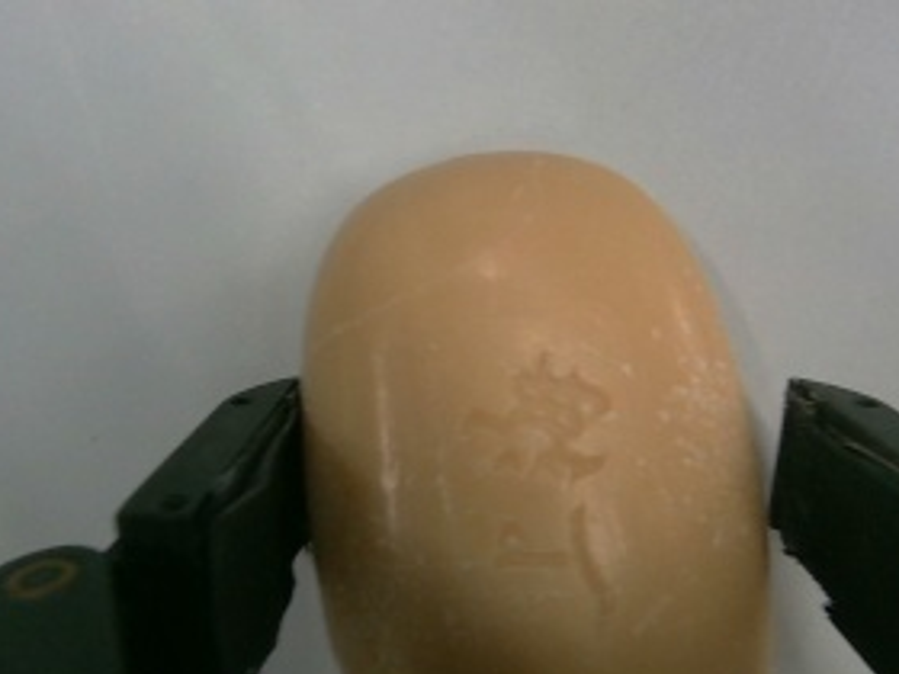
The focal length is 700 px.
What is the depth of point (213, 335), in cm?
10.8
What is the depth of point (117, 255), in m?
0.108
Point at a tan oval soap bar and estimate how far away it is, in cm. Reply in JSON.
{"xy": [534, 473], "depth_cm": 7.0}
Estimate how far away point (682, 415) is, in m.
0.075
